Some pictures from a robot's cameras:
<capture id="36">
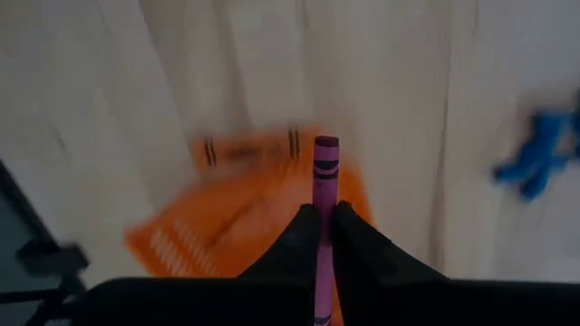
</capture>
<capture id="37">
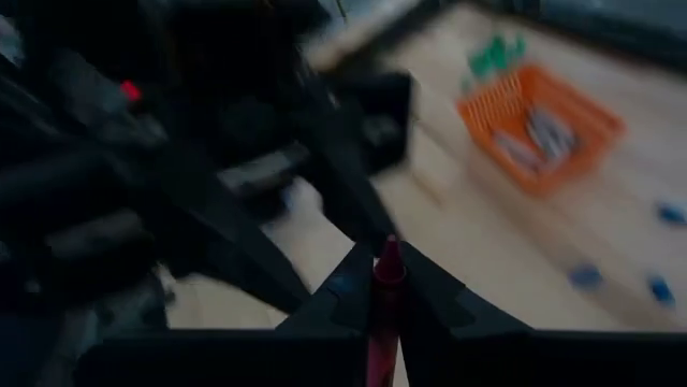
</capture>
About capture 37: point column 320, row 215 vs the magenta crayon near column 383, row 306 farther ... point column 320, row 215
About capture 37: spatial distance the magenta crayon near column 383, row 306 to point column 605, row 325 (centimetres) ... 33
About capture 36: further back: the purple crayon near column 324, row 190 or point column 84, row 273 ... point column 84, row 273
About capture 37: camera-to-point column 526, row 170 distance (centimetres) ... 42
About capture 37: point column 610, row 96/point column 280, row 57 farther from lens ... point column 610, row 96
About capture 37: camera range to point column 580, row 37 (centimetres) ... 49
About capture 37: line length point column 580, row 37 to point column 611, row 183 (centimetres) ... 25
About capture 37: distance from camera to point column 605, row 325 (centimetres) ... 31
